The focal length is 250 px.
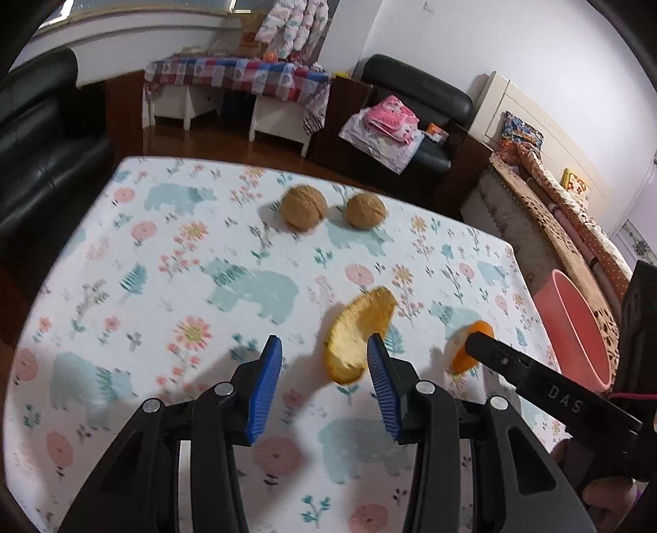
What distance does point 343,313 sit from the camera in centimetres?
15.5

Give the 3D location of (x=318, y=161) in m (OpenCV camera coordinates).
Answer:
(-0.047, -0.663, 1.330)

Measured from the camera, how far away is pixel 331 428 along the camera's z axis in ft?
0.387

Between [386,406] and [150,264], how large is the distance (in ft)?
0.542

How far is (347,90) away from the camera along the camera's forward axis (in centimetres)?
100.4

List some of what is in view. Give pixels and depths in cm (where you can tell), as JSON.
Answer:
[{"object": "long patterned couch", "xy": [567, 213]}, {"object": "pale-sided peel", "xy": [357, 332], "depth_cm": 15.2}, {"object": "checked cloth", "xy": [238, 78], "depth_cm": 101.8}, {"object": "flowered tablecloth", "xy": [173, 254], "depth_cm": 15.4}]

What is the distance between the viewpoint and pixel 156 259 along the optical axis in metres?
0.147

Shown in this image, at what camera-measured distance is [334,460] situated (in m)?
0.107

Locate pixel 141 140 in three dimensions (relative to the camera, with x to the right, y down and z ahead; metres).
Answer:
(-0.713, -0.533, 0.670)

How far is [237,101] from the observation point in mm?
1501

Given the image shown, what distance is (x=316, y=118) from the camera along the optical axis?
112.7 centimetres

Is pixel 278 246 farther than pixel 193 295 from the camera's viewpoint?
Yes

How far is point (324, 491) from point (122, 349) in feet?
0.437

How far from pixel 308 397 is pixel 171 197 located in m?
0.195

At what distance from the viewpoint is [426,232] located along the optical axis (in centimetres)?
26.2

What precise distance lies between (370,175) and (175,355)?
136.3cm

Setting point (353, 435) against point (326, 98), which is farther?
point (326, 98)

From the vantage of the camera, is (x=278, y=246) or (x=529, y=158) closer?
(x=278, y=246)
